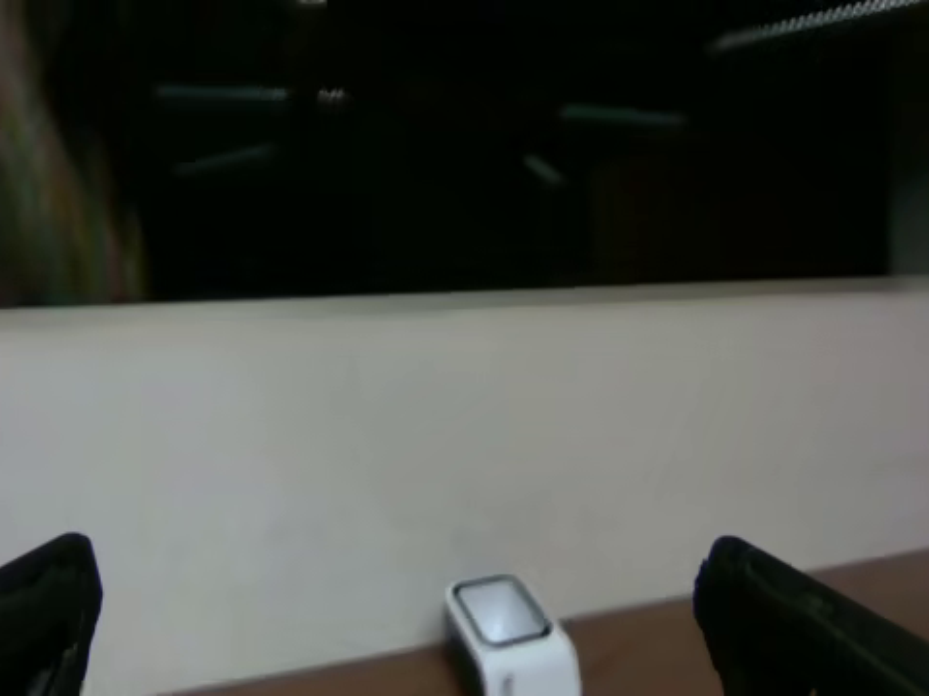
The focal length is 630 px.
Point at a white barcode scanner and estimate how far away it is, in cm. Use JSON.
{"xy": [515, 648], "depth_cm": 53.6}
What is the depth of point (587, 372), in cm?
72.4
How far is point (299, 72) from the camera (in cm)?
64.0
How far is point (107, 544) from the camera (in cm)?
58.7
